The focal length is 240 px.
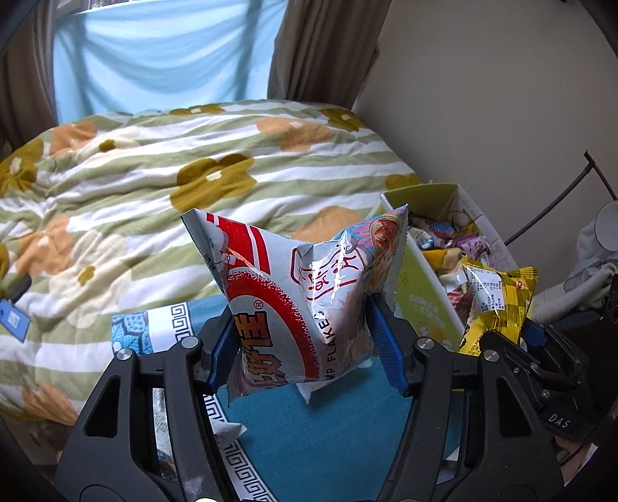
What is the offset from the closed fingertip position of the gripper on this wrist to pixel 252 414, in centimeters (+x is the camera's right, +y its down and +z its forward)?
(-6.9, 18.6, 9.5)

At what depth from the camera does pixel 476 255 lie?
1.066 feet

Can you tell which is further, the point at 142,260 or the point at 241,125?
the point at 241,125

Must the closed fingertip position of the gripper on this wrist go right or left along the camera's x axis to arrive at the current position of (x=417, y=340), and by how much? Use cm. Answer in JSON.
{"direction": "right", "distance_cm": 4.1}

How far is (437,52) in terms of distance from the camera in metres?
0.69

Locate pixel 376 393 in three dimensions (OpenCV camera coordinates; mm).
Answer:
(99, 225, 274)

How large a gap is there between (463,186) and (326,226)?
25.00 inches

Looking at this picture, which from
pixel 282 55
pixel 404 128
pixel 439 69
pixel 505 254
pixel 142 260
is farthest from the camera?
pixel 404 128

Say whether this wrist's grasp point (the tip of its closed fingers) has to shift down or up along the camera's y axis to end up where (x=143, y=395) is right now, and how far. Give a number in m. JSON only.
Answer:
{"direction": "down", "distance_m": 0.021}

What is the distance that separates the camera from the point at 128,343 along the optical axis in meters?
0.23

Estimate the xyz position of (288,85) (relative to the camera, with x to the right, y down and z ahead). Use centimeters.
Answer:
(-9.9, -76.9, 103.2)

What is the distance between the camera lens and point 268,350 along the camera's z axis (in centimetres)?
9.2

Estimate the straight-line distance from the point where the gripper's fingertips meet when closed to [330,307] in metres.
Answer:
0.04

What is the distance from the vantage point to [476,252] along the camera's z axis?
1.068ft

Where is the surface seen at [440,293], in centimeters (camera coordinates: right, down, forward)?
(15.5, 6.7, 24.0)

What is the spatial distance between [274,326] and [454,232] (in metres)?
0.46

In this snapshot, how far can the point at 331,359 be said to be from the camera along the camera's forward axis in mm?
94

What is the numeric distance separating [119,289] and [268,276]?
1.795 feet

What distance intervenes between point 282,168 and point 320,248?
68.4cm

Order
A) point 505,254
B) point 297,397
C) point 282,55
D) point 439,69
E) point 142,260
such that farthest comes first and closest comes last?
point 282,55 → point 439,69 → point 142,260 → point 505,254 → point 297,397

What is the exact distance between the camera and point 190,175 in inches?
25.45

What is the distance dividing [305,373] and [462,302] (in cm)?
23.7

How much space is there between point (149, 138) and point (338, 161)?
0.72 metres

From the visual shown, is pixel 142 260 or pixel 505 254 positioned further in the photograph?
pixel 142 260

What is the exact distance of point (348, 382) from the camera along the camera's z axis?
0.28m

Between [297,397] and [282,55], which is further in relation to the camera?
[282,55]

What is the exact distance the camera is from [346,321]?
9.5 cm
